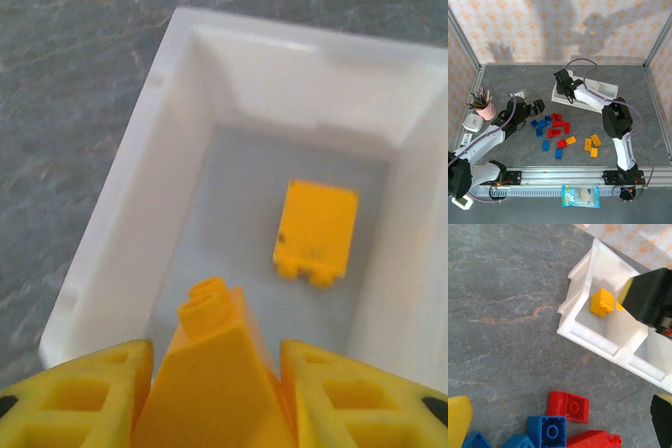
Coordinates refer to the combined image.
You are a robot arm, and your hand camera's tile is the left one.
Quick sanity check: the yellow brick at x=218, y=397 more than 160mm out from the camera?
no
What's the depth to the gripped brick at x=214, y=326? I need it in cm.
7.6
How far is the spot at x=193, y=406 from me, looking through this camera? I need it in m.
0.068
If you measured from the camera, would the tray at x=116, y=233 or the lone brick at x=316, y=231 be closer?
tray
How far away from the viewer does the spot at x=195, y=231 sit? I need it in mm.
202
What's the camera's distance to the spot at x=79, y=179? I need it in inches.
8.8
